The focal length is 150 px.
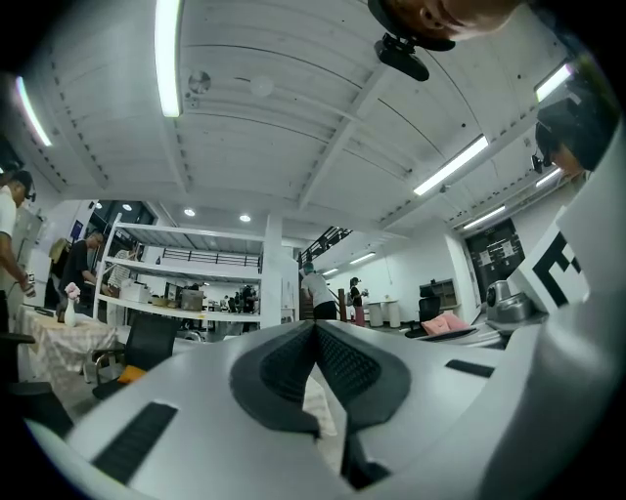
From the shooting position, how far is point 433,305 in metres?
2.15

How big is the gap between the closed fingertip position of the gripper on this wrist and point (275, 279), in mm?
1859

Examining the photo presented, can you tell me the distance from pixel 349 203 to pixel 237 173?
194.4 cm

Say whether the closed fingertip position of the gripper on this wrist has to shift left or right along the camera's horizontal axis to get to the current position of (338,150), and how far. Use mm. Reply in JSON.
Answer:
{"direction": "right", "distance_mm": 275}

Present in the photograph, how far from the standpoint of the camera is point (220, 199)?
198.9 centimetres

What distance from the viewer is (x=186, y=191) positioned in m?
1.73

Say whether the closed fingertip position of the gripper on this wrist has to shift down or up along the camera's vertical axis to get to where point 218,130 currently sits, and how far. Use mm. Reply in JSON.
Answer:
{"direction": "up", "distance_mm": 1386}

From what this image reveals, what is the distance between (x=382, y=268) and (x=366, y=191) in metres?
2.91

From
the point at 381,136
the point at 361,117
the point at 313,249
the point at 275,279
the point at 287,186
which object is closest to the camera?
the point at 361,117

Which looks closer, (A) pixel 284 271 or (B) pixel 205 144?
(B) pixel 205 144

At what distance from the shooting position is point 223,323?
4502mm

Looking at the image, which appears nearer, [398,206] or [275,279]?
[275,279]

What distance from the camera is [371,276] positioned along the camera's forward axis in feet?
15.63

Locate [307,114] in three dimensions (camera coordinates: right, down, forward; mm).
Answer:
(-59, -1382, 1186)

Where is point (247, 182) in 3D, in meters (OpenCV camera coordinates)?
(-0.992, -1.035, 2.013)

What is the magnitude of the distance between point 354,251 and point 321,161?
144.16 inches

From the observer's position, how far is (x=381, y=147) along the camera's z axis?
153.5 cm

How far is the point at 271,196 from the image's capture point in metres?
2.35

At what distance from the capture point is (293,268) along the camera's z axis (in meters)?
4.19

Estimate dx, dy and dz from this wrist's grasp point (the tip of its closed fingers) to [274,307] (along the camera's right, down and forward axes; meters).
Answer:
(-0.494, 0.660, 1.626)

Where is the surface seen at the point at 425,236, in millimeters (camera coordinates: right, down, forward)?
(2919, -347, 3281)

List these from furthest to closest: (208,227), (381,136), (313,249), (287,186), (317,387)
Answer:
1. (313,249)
2. (208,227)
3. (287,186)
4. (381,136)
5. (317,387)

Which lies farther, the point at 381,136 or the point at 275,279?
the point at 275,279

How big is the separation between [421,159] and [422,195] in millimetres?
899

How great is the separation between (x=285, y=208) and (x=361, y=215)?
1600 mm

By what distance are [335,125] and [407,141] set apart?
90.6cm

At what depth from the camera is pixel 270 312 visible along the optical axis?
1693mm
